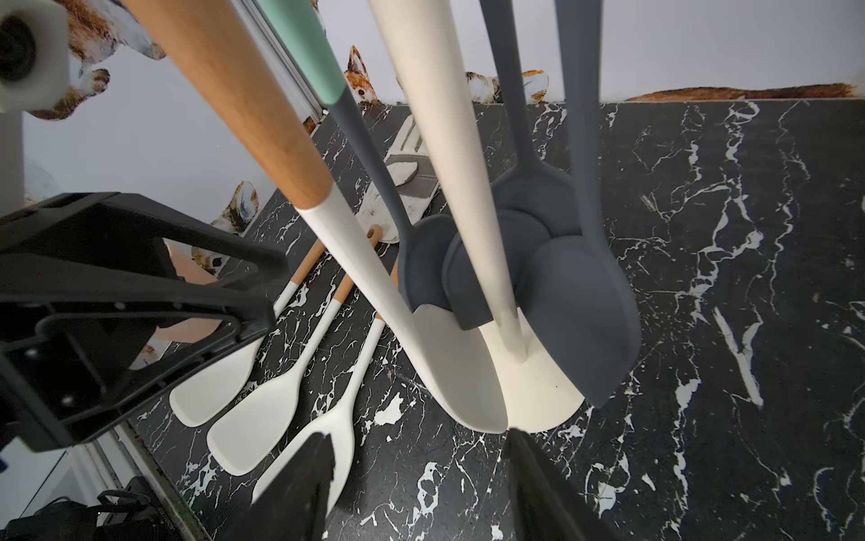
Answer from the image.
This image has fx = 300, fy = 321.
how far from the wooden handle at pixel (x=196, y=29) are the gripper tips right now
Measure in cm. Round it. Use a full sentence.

From the end effector fingertips to the wooden handle at pixel (x=196, y=29) it is 11 cm.

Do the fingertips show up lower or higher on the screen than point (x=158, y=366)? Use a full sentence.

In the picture, the fingertips appear lower than point (x=158, y=366).

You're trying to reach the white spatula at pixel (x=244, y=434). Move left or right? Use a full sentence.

Aligning the TCP with the white spatula at pixel (x=244, y=434) requires a shift to the left.

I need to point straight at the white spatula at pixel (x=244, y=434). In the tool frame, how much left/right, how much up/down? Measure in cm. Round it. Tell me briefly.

It's 22 cm left and 24 cm down.

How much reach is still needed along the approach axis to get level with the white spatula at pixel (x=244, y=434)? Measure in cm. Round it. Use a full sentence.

Projected onto the approach axis, the distance from the fingertips to the white spatula at pixel (x=244, y=434) comes to 19 cm.

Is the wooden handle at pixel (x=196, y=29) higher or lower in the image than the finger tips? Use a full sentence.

In the image, the wooden handle at pixel (x=196, y=29) appears higher than the finger tips.

